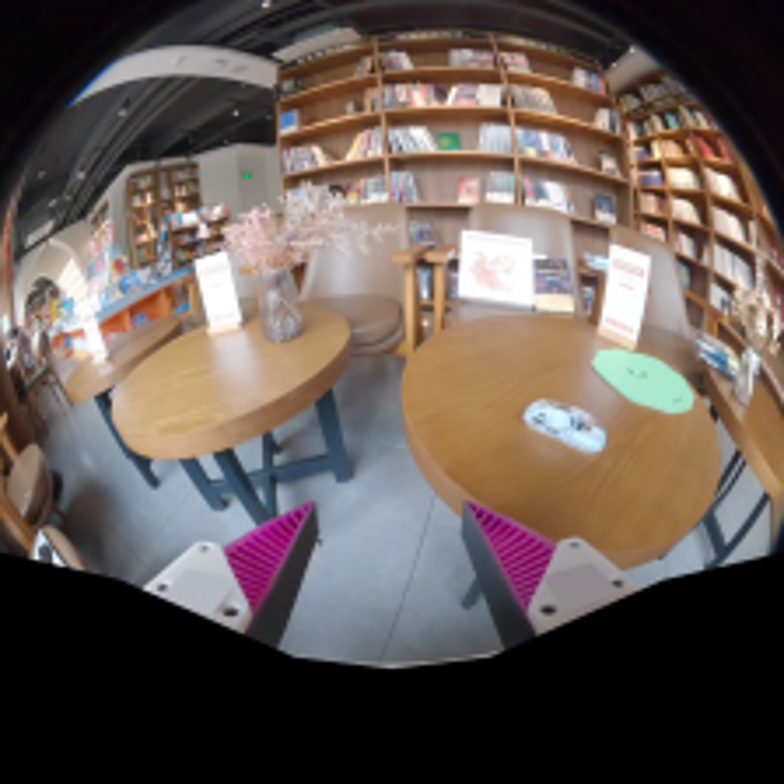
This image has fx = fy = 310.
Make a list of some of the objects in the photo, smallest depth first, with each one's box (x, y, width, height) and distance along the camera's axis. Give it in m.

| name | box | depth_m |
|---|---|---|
| white sign stand | [598, 245, 53, 105] | 0.477 |
| pink dried flower bouquet | [224, 186, 172, 90] | 0.493 |
| gray glass vase | [259, 270, 42, 73] | 0.568 |
| white sign stand | [196, 252, 46, 80] | 0.650 |
| book | [532, 256, 42, 56] | 1.007 |
| beige chair | [424, 203, 157, 129] | 1.023 |
| framed picture | [458, 231, 78, 77] | 1.066 |
| beige chair | [301, 203, 126, 151] | 1.260 |
| book | [595, 192, 21, 32] | 1.483 |
| book | [486, 172, 28, 31] | 1.581 |
| book | [438, 133, 24, 17] | 1.631 |
| book | [458, 178, 22, 25] | 1.829 |

